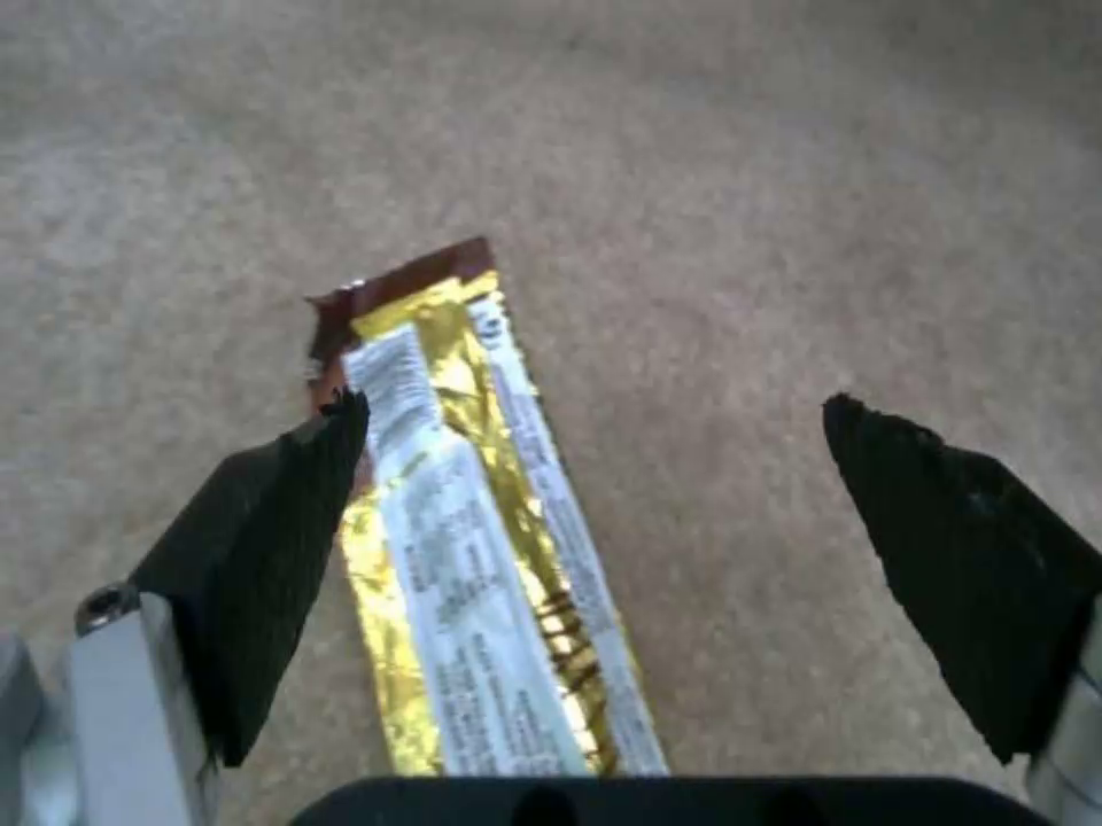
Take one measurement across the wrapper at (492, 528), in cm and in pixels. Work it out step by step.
Physical size ≈ 7.0 cm
Opposite edges: (348, 574), (577, 502)
Size in the image = sqrt((577 - 348)^2 + (574 - 502)^2) = 240 px
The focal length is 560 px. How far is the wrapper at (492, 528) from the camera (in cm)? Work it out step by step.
Depth = focal length * physical size / size in the image = 560 * 7.0 / 240 = 16.3 cm
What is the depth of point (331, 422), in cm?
10.6
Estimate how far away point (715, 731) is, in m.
0.162
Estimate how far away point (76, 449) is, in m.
0.163
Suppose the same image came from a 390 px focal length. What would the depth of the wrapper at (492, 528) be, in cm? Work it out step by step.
Depth = focal length * physical size / size in the image = 390 * 7.0 / 240 = 11.4 cm
